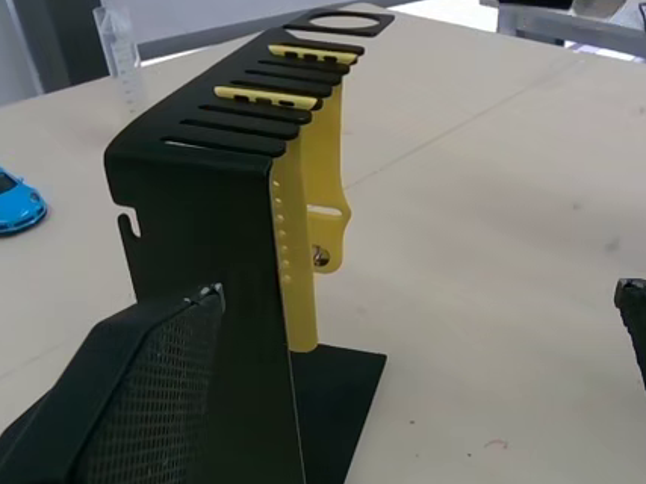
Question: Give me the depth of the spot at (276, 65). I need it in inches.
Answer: 8.0

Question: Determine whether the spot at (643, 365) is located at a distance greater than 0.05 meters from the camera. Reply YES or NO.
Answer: YES

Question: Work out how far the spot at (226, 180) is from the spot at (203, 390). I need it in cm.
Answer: 7.3

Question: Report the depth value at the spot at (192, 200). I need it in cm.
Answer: 16.1

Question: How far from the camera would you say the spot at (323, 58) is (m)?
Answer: 0.206

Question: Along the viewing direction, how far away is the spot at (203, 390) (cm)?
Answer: 9.3

